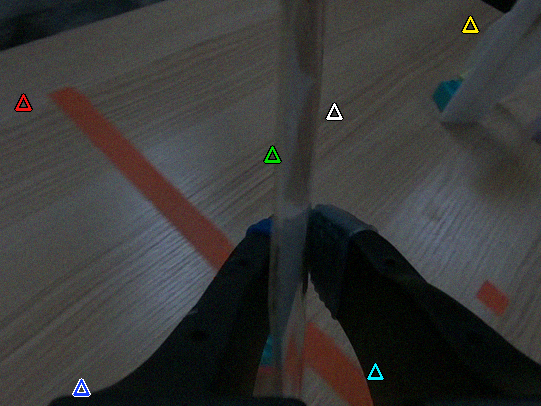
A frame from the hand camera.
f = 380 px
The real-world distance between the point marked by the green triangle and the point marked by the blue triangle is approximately 19.0 cm.
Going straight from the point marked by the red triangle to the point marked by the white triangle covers 24.1 cm.
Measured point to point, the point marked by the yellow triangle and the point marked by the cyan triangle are 51.1 cm apart.
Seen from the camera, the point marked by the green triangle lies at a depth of 28.6 cm.
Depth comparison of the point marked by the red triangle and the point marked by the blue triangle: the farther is the point marked by the red triangle.
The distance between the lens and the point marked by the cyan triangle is 9.3 cm.
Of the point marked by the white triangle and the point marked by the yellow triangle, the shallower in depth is the point marked by the white triangle.
